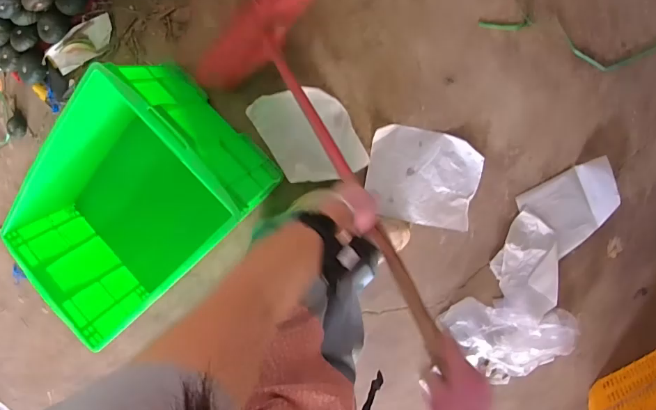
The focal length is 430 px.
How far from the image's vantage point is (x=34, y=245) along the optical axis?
36.45 inches

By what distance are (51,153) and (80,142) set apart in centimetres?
7.5

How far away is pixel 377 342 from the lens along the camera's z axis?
3.674ft

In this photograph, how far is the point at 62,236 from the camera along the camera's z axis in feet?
3.380

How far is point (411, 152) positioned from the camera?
924 mm

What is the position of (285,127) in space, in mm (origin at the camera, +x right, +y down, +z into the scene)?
(-91, -169, 922)

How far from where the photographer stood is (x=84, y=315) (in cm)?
92.9

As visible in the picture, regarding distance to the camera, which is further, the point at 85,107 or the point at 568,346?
the point at 568,346

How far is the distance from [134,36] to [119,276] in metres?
0.678

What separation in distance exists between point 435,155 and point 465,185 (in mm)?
97

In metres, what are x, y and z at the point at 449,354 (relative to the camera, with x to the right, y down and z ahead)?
(0.143, 0.163, 0.445)

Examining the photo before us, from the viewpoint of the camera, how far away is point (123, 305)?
1.046 m

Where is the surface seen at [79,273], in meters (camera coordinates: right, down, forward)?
(-0.654, 0.195, 0.996)

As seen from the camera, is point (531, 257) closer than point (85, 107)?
No

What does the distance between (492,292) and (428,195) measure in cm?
29.8

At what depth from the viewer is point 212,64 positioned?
3.035ft

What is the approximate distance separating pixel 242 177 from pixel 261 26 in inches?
13.18

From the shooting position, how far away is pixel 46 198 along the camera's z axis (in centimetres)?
90.7

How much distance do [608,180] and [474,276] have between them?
397 mm

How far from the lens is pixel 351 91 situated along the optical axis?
0.923 metres
